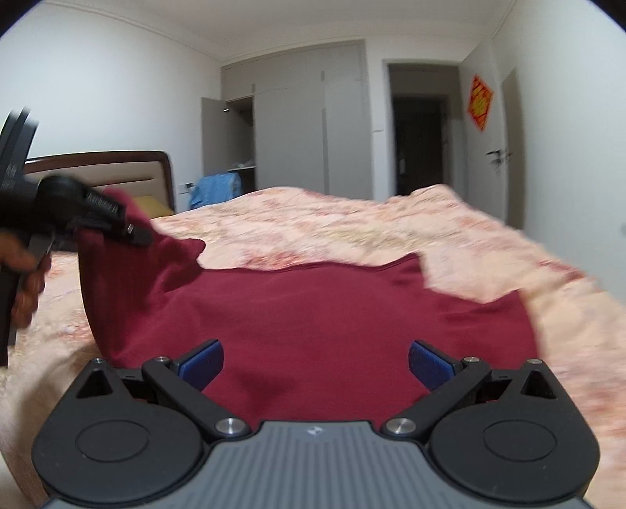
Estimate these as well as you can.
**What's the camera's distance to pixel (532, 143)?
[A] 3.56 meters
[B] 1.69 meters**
B

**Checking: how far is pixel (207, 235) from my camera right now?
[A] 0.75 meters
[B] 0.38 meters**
A

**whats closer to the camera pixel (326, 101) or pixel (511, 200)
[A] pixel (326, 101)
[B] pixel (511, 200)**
B

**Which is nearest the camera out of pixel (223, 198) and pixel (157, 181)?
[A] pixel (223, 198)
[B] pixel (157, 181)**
B

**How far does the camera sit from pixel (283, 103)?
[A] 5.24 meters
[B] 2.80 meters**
B

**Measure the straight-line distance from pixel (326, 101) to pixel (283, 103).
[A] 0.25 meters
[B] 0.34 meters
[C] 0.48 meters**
C

